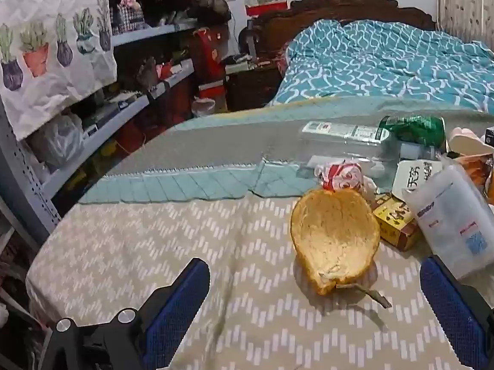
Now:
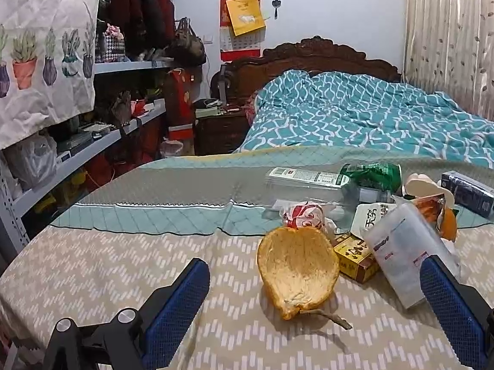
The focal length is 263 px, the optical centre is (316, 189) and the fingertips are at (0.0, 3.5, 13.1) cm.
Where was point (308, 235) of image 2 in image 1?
[346, 198]
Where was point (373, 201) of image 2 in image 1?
[416, 158]
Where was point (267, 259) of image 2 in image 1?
[301, 226]
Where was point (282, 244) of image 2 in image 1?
[318, 208]
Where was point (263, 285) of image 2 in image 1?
[296, 255]
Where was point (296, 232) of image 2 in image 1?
[332, 195]
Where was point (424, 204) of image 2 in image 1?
[471, 164]
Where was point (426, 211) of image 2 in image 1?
[473, 172]
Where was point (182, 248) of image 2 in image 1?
[212, 214]
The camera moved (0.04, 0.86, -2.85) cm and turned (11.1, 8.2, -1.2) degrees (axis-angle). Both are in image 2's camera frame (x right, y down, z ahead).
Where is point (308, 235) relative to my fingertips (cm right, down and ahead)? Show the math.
Same point in image 1: (346, 198)
Lens distortion: small
Without the rotation = (346, 198) rotated by (-11.1, -8.2, 1.2) degrees = (308, 250)
Shift in y = 250 − 235 = 15 px
Pixels from centre = 250 − 189 = 61 px
Depth = (focal length × move down − pixels from centre × move ahead) ÷ shift = (263 × 0.86 − 61 × (-2.85)) ÷ 15 = (226.18 − (-173.85)) ÷ 15 = 400.03 ÷ 15 = 26.7 cm
Right of the camera = (x − centre x) × depth ÷ focal length = (308 − 316) × 26.7 ÷ 263 = -0.8 cm
Down from the camera = (y − centre y) × depth ÷ focal length = (235 − 189) × 26.7 ÷ 263 = 4.7 cm
Offset = (right, down, depth) − fingertips = (-0.8, 4.7, 26.7) − (0.0, 3.5, 13.1) = (-0.8, 1.2, 13.6) cm
Between the fingers? no
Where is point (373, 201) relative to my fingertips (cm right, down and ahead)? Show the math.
Same point in image 1: (416, 158)
Lens distortion: too large to triangulate
Depth ≈ 38.2 cm
Right of the camera ≈ 8.5 cm
Down from the camera ≈ 1.9 cm
Offset = (right, down, depth) − fingertips = (8.5, 1.9, 38.2) − (0.0, 3.5, 13.1) = (8.5, -1.6, 25.1) cm
Between the fingers? no
